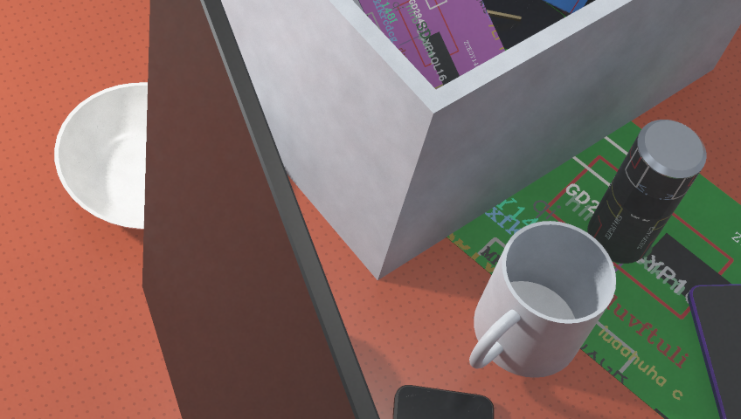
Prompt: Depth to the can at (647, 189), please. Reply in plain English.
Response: The can at (647, 189) has a depth from the camera of 977 mm.

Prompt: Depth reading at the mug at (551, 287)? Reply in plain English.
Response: Looking through the camera, the mug at (551, 287) is about 1035 mm away.

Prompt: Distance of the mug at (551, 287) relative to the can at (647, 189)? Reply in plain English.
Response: In the real scene, the can at (647, 189) and the mug at (551, 287) are separated by 115 mm, point to point.

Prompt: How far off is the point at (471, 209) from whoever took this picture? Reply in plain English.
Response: The camera's distance to the point at (471, 209) comes out to 1041 mm.

